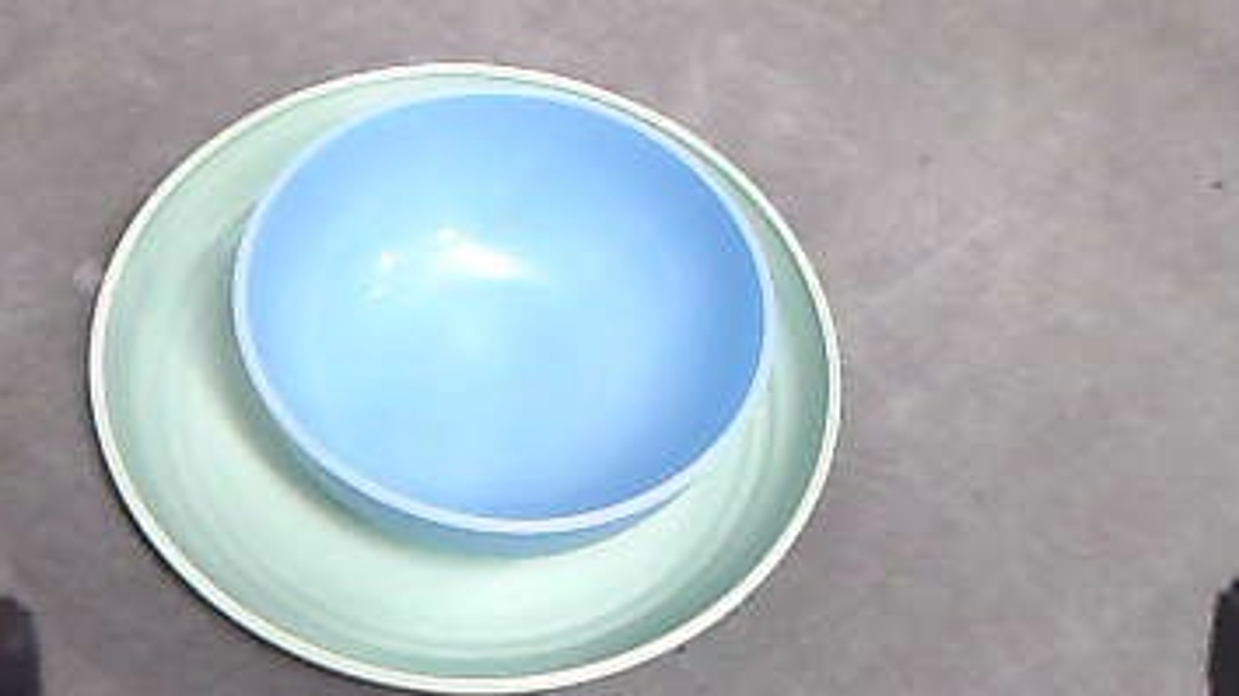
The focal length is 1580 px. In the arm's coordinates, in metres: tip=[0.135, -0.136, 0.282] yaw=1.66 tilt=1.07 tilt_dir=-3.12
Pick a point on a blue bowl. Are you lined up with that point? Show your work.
Blue bowl: pixel (502, 302)
Where the gripper would land if lowered straight down: below the picture
Gap right in the picture ≈ -0.009 m
Gap up in the picture ≈ 0.232 m
Picture right, in the arm's axes = (cos(yaw), sin(yaw)) = (cos(1.66), sin(1.66)) = (-0.089, 0.996)
Picture up, in the arm's axes = (-sin(yaw), cos(yaw)) = (-0.996, -0.089)
Move = gap right × picture right + gap up × picture up = -0.009 × (-0.089, 0.996) + 0.232 × (-0.996, -0.089) = (-0.230, -0.030) m
Goal = tip + move = (0.135, -0.136) + (-0.230, -0.030) = (-0.095, -0.166) m
Length of the move = √((-0.230)² + (-0.030)²) = 0.232 m
Lined up (within 0.02 m)? 0.232 ≥ 0.02, so no
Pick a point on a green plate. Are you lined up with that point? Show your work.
Green plate: pixel (351, 599)
Where the gripper would land if lowered straight down: below the picture
Gap right in the picture ≈ -0.043 m
Gap up in the picture ≈ 0.137 m
Picture right, in the arm's axes = (cos(yaw), sin(yaw)) = (cos(1.66), sin(1.66)) = (-0.089, 0.996)
Picture up, in the arm's axes = (-sin(yaw), cos(yaw)) = (-0.996, -0.089)
Move = gap right × picture right + gap up × picture up = -0.043 × (-0.089, 0.996) + 0.137 × (-0.996, -0.089) = (-0.133, -0.055) m
Goal = tip + move = (0.135, -0.136) + (-0.133, -0.055) = (0.002, -0.191) m
Length of the move = √((-0.133)² + (-0.055)²) = 0.144 m
Lined up (within 0.02 m)? 0.144 ≥ 0.02, so no
